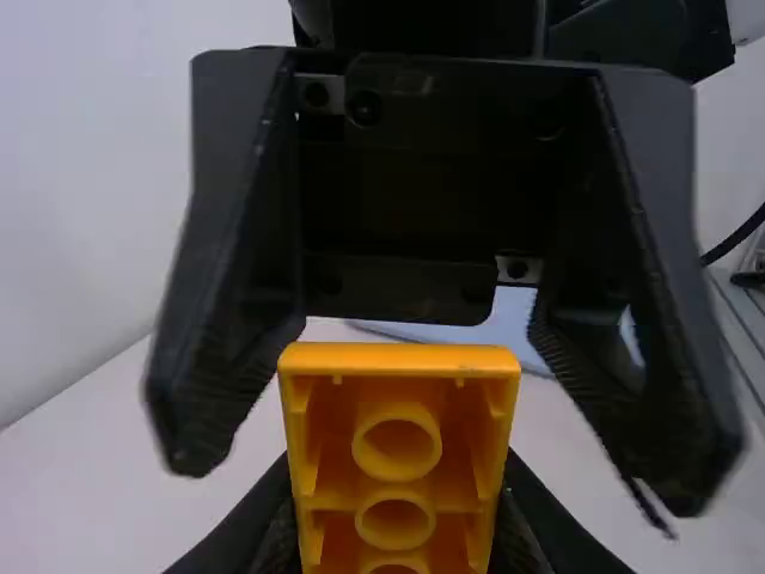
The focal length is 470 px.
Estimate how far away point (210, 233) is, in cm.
6.1
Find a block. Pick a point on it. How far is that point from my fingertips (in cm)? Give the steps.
Where the fingertips would meet: at (395, 461), depth ≈ 9.5 cm
Block: at (401, 360), depth ≈ 6.8 cm
Ahead = object depth - fingertip depth = 6.8 - 9.5 = -2.7 cm
Right of the fingertips ≈ 0.1 cm
Down from the fingertips ≈ -2.4 cm
Straight-line distance = sqrt(ahead^2 + right^2 + down^2) = sqrt((-2.7)^2 + 0.1^2 + (-2.4)^2) = 3.6 cm
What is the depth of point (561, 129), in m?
0.10
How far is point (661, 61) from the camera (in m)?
0.16
